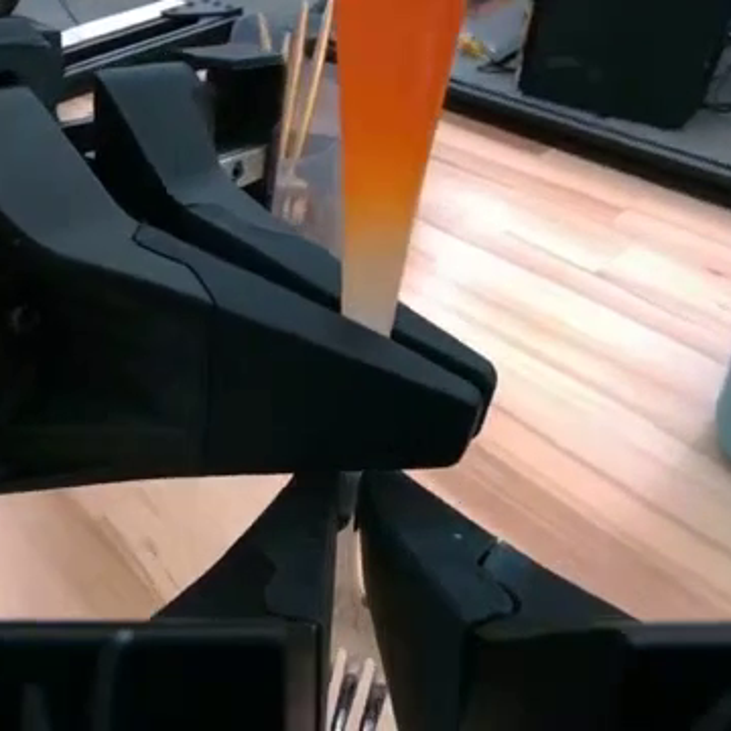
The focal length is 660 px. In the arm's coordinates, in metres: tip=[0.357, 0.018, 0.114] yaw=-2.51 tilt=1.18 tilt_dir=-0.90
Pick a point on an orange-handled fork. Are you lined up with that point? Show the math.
Orange-handled fork: pixel (384, 141)
Going straight down, the gripper lands at: (355, 481)
Gap right in the image ≈ 0.006 m
Gap up in the image ≈ 0.008 m
Image right, in the arm's axes = (cos(yaw), sin(yaw)) = (cos(-2.51), sin(-2.51)) = (-0.807, -0.590)
Image up, in the arm's axes = (-sin(yaw), cos(yaw)) = (0.590, -0.807)
Move = gap right × image right + gap up × image up = 0.006 × (-0.807, -0.590) + 0.008 × (0.590, -0.807) = (0.000, -0.010) m
New position = tip + move = (0.357, 0.018) + (0.000, -0.010) = (0.357, 0.008) m
Distance to move = √(0.000² + (-0.010)²) = 0.010 m
Lined up (within 0.02 m)? 0.010 < 0.02, so yes
